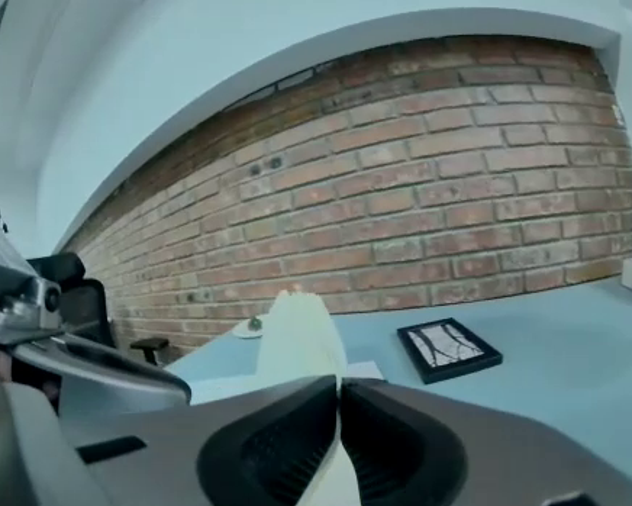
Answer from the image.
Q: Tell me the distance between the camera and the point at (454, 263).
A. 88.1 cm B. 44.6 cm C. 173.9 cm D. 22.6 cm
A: B
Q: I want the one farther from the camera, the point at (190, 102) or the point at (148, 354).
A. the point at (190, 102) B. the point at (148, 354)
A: B
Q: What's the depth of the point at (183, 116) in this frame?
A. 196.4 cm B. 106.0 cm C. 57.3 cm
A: C
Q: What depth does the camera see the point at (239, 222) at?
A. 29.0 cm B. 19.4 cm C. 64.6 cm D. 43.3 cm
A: C
